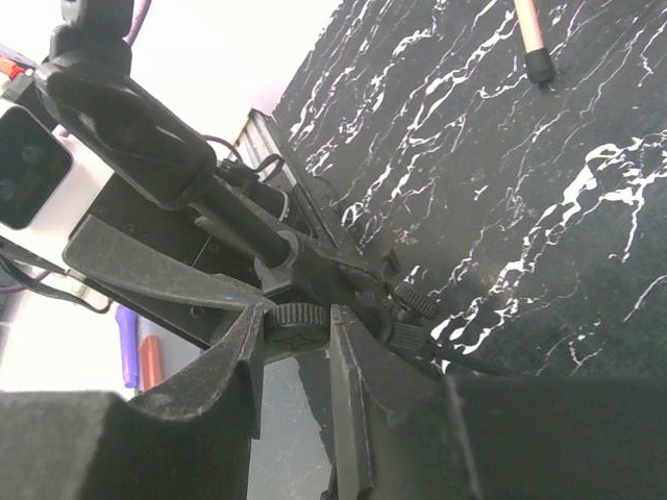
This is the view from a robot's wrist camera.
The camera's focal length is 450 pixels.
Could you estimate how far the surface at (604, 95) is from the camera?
351 millimetres
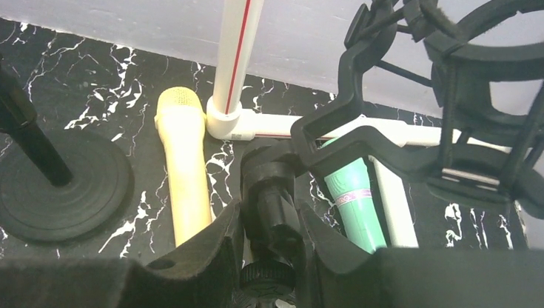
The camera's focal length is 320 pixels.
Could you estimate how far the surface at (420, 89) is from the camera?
414 millimetres
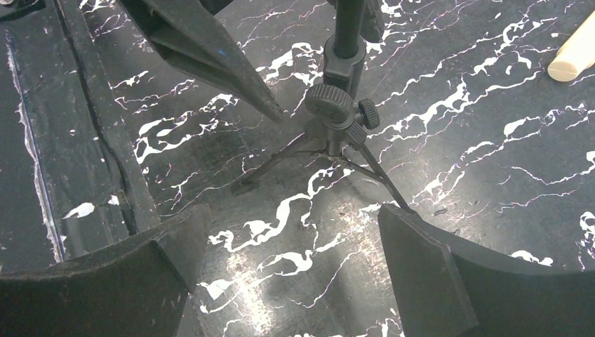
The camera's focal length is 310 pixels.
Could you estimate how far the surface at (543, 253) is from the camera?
255 millimetres
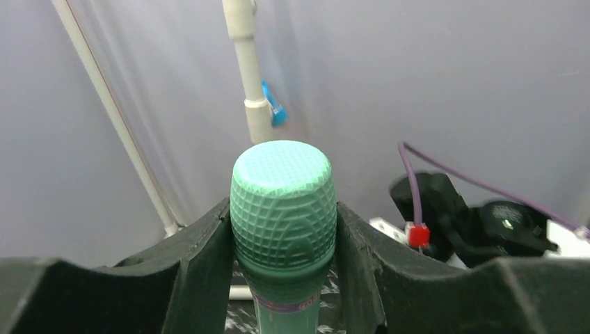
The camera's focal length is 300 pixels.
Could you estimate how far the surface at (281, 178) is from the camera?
103 millimetres
